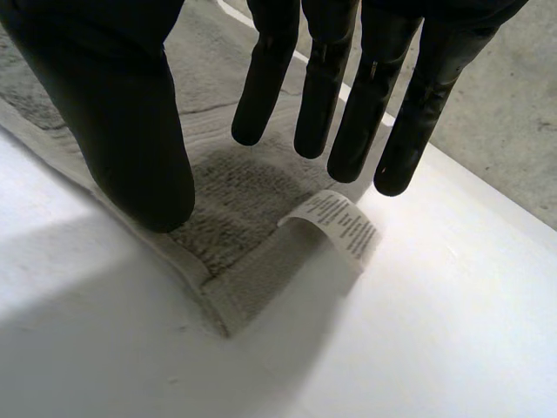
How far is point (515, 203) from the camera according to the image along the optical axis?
0.516 meters

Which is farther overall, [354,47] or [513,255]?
[354,47]

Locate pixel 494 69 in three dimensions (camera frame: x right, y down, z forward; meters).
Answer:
(0.318, -0.198, 0.492)

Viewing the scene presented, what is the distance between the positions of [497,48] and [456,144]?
5.64 inches

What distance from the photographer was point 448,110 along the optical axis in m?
0.535

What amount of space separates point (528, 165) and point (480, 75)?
0.151 m

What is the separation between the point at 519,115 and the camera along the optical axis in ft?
1.616

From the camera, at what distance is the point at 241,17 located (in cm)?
62.5

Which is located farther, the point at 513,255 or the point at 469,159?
the point at 469,159

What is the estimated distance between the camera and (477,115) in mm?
518

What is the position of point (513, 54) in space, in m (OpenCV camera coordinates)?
(0.335, -0.213, 0.476)

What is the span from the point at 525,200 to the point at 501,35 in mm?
243

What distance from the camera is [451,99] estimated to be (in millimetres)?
530

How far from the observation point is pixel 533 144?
1.621 feet

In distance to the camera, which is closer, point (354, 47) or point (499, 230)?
point (499, 230)

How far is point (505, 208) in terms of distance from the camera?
47.7cm

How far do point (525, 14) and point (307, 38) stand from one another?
32.3 cm
